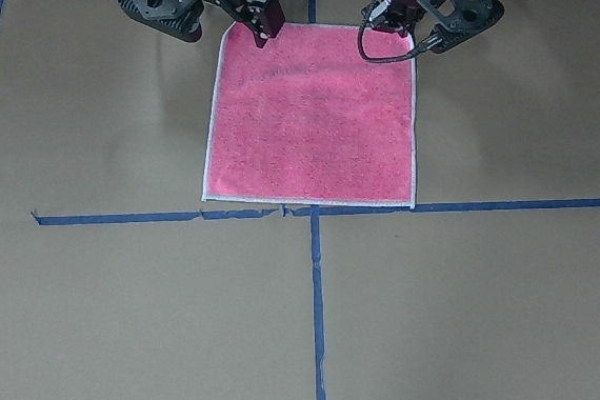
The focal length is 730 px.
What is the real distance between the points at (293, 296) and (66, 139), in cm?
32.5
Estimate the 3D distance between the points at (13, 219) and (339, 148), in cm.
37.3
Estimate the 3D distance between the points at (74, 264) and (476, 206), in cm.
45.2
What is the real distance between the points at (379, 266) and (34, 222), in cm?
38.9
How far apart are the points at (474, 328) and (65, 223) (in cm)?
46.5
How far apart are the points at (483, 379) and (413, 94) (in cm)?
33.7
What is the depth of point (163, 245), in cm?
81.1
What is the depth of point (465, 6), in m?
0.745
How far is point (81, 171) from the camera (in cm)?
84.2
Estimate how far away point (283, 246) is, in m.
0.815
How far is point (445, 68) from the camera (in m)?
0.919
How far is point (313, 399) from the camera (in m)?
0.749
